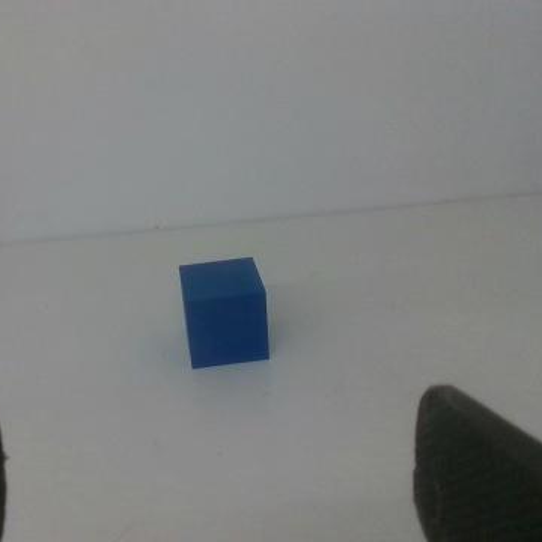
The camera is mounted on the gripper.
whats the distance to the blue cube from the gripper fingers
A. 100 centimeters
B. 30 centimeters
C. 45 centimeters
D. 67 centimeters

B.

